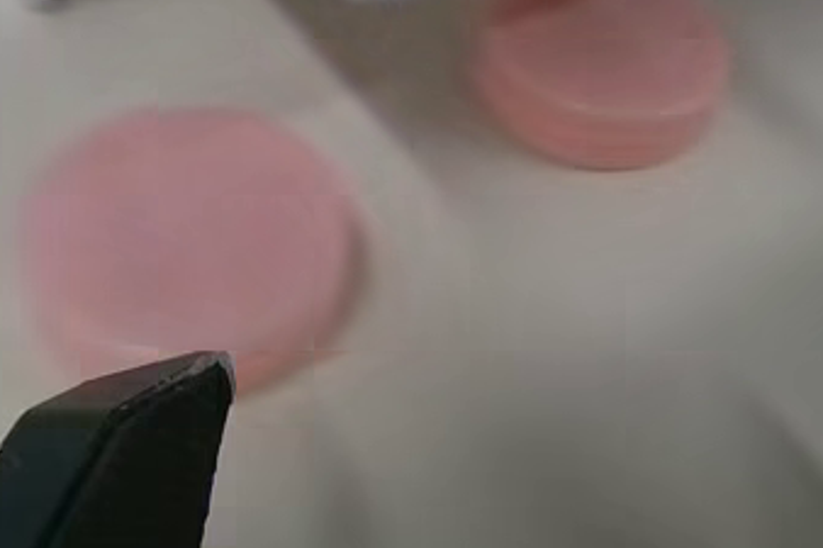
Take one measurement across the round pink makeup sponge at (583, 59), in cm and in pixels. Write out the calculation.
Real span: about 5.5 cm
Endpoints: (479, 45), (727, 80)
Span in pixels = sqrt((727 - 479)^2 + (80 - 45)^2) = 250 px
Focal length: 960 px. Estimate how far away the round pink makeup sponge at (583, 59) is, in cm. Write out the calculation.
Distance = focal length * real span / span in pixels = 960 * 5.5 / 250 = 21.1 cm
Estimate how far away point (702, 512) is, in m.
0.154
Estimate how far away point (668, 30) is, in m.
0.214
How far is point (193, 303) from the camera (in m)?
0.159
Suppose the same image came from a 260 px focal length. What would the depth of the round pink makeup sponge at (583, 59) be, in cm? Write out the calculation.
Distance = focal length * real span / span in pixels = 260 * 5.5 / 250 = 5.7 cm
